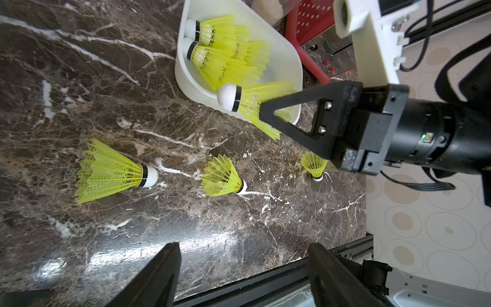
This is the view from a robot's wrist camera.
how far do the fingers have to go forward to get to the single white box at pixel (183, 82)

About 19.1 cm along the axis.

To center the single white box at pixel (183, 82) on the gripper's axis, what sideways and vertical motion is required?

It's 8.3 cm left and 6.2 cm up in the gripper's frame.

